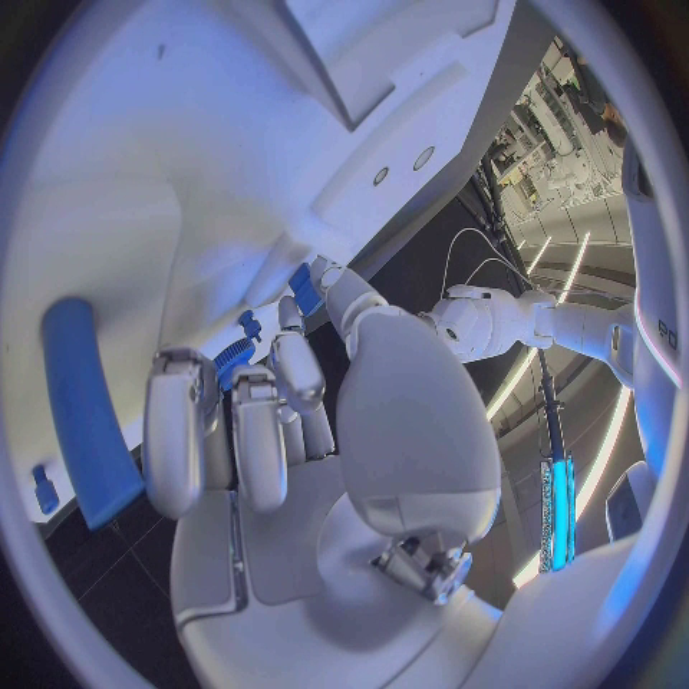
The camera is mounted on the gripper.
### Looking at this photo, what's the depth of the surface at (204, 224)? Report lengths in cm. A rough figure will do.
5

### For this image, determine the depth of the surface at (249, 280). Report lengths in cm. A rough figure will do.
11

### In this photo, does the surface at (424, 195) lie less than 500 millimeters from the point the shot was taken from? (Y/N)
Y

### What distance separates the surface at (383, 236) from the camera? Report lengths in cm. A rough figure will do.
28

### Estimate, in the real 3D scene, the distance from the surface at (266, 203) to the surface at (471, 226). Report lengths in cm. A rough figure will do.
71

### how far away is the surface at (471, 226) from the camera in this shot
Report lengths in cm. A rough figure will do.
52

